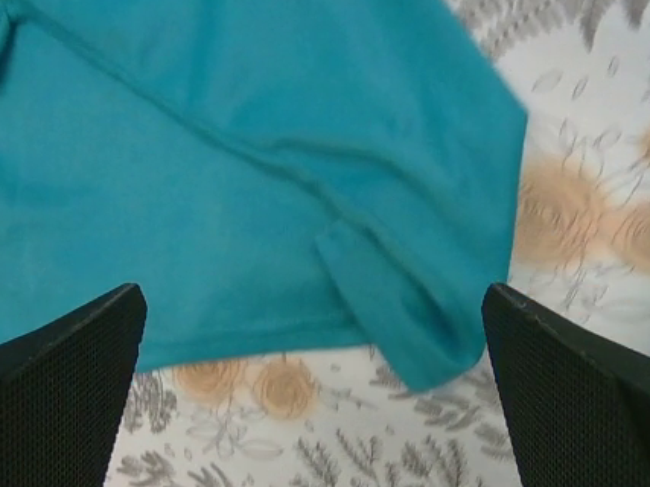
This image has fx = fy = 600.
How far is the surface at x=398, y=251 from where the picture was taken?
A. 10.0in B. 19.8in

A

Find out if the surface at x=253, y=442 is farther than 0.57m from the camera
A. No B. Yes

A

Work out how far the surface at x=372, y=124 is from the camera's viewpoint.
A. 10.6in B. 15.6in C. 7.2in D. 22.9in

A

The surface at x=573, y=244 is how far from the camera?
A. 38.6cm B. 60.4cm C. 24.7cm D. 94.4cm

C

